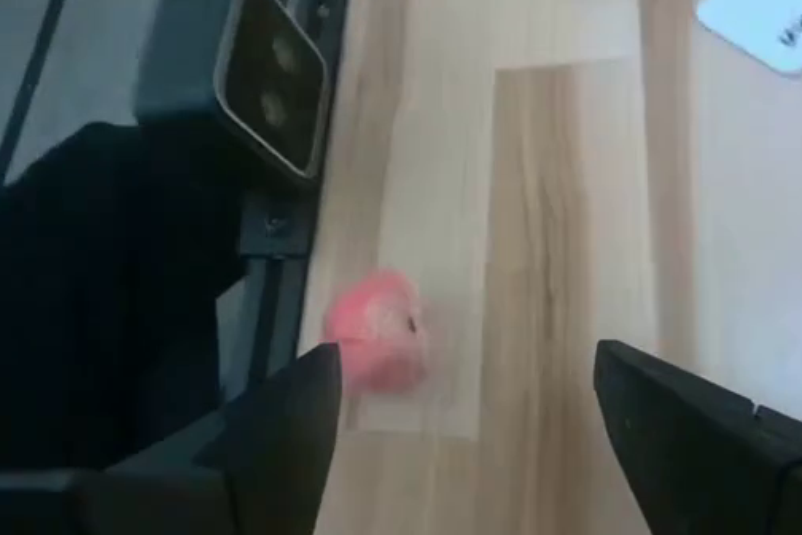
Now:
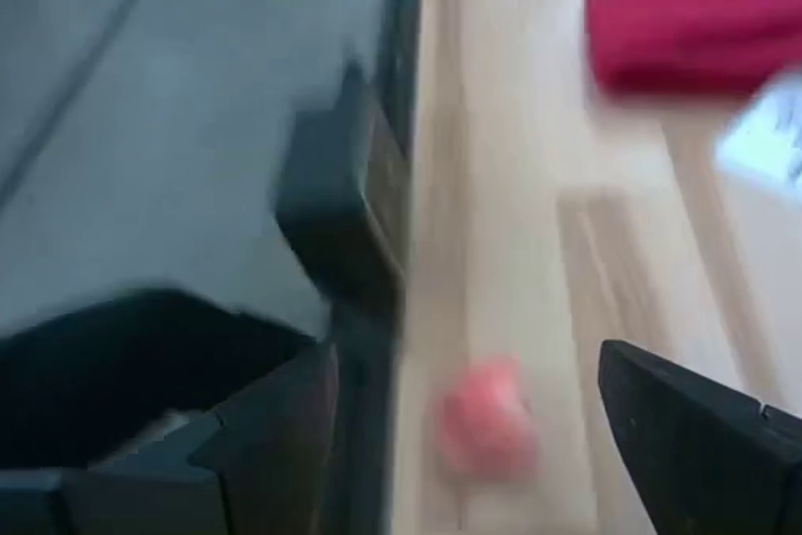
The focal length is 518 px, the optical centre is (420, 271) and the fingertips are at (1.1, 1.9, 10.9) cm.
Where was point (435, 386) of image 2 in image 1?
[341, 293]
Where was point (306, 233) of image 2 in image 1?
[170, 136]
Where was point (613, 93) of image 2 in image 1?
out of view
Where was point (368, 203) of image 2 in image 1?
[229, 110]
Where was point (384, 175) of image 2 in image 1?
[271, 62]
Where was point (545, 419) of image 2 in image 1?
[441, 332]
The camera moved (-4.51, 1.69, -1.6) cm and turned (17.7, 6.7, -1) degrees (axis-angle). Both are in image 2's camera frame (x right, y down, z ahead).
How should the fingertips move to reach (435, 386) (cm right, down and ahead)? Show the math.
In image 1: (341, 293)
Lens distortion: small
Without the rotation = (341, 293) rotated by (-17.7, -6.7, 1) degrees = (268, 462)
Parallax in x = 268 - 435 = -167 px
Pixels from centre = 268 - 420 = -152 px
Depth = (focal length * move right - pixels from centre * move ahead) / parallax = (518 * (-4.51) - (-152) * (-1.6)) / (-167) = (-2336.18 - 243.2) / (-167) = -2579.38 / (-167) = 15.4 cm
Right of the camera = (x - centre x) * depth / focal length = (435 - 420) * 15.4 / 518 = 0.4 cm
Down from the camera = (y - centre y) * depth / focal length = (386 - 271) * 15.4 / 518 = 3.4 cm
From the fingertips = (right, down, depth) - fingertips = (0.4, 3.4, 15.4) - (1.1, 1.9, 10.9) = (-0.7, 1.5, 4.5) cm
If I closed now, would that point be between the fingertips? no
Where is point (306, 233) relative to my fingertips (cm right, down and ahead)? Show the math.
In image 1: (170, 136)
Lens distortion: small
Without the rotation = (170, 136) rotated by (-17.7, -6.7, 1) degrees = (102, 291)
Parallax in x = 102 - 306 = -204 px
Pixels from centre = 102 - 420 = -318 px
Depth = (focal length * move right - pixels from centre * move ahead) / parallax = (518 * (-4.51) - (-318) * (-1.6)) / (-204) = (-2336.18 - 508.8) / (-204) = -2844.98 / (-204) = 13.9 cm
Right of the camera = (x - centre x) * depth / focal length = (306 - 420) * 13.9 / 518 = -3.1 cm
Down from the camera = (y - centre y) * depth / focal length = (233 - 271) * 13.9 / 518 = -1.0 cm
From the fingertips = (right, down, depth) - fingertips = (-3.1, -1.0, 13.9) - (1.1, 1.9, 10.9) = (-4.2, -2.9, 3.0) cm
If I closed now, would that point be between the fingertips? no
